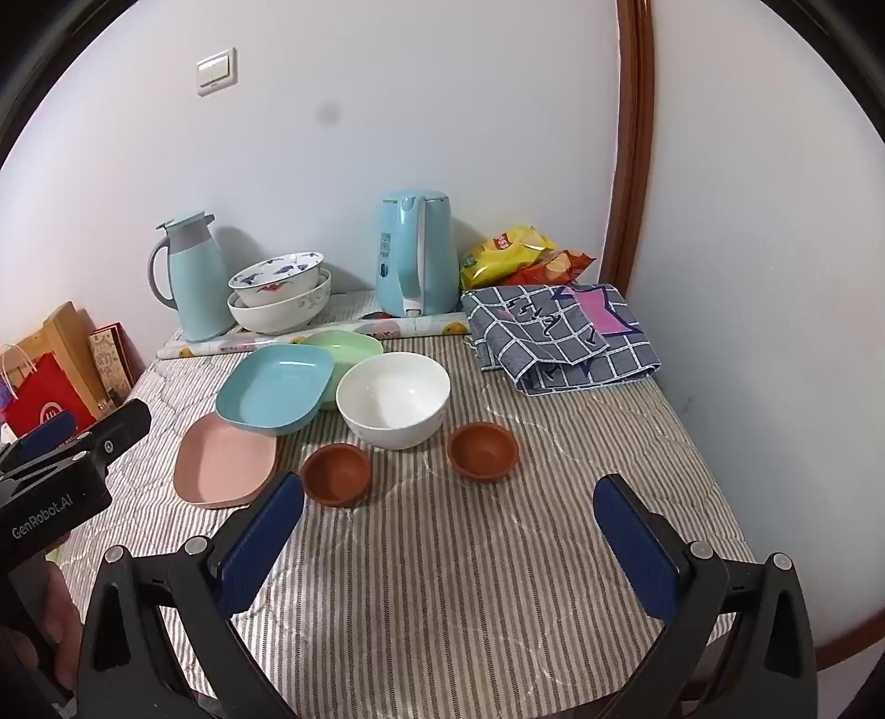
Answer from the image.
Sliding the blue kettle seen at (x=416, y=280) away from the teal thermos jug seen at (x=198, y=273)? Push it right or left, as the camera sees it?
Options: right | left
right

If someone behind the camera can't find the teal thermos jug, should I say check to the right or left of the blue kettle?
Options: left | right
left

